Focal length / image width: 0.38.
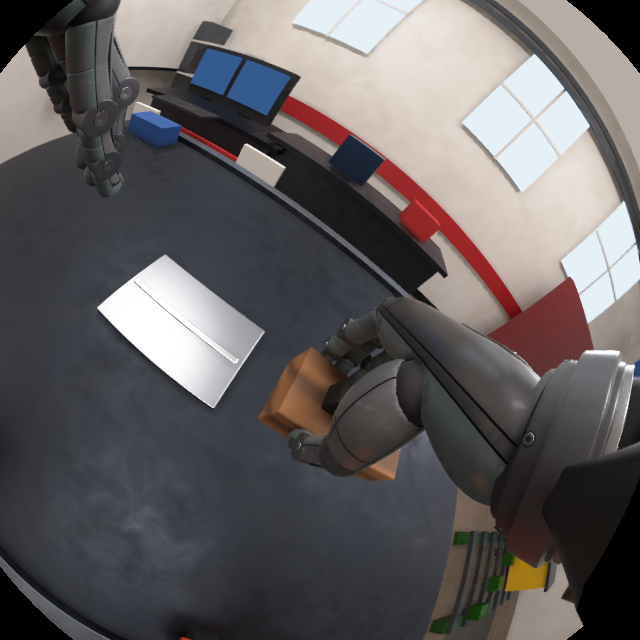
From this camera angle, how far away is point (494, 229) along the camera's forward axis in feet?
6.863

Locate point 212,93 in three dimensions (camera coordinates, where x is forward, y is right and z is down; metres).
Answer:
(1.284, -0.916, -1.930)

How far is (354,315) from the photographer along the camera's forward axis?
2.141ft

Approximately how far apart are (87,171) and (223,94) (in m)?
2.255

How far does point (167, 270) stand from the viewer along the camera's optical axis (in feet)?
1.287

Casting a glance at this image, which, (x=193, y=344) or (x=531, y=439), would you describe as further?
(x=193, y=344)

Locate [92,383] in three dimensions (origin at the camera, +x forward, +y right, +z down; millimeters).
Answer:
(235, -330, 92)

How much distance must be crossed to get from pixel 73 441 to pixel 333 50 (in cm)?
315.8

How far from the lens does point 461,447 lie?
0.052 m

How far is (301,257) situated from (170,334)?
42.1cm

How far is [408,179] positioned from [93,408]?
8.967 feet

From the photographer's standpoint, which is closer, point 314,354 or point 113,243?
point 314,354

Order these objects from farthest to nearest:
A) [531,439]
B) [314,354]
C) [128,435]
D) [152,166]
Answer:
[152,166]
[128,435]
[314,354]
[531,439]

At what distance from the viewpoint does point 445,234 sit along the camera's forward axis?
232.7cm

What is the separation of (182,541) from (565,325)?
12.195 feet

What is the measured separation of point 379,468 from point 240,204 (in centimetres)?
72.3

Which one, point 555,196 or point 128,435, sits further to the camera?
point 555,196

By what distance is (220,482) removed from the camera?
0.903 feet

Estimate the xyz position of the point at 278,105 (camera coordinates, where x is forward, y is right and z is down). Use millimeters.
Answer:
(1321, -314, -1625)

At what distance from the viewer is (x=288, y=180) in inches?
59.05

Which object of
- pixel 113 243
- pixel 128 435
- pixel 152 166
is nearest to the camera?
pixel 128 435

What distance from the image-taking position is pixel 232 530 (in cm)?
23.9

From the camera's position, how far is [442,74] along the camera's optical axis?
1250 millimetres
